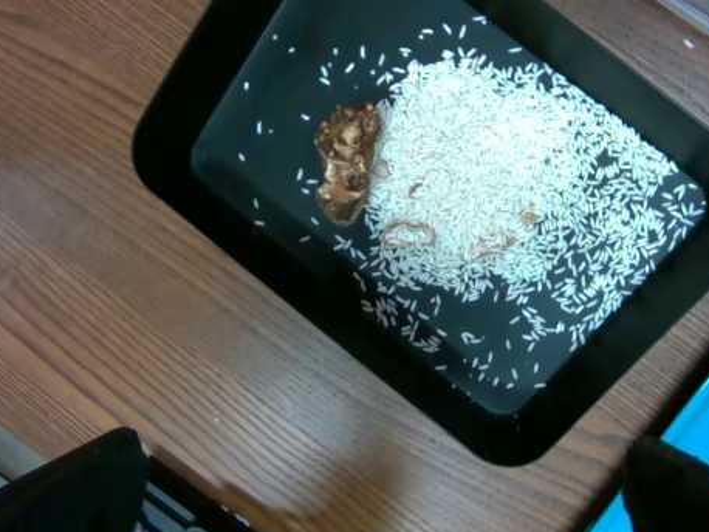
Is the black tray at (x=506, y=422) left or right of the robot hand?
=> right
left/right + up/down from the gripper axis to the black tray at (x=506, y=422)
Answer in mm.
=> right by 69mm and down by 129mm
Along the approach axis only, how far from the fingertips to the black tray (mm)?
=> approx. 153mm
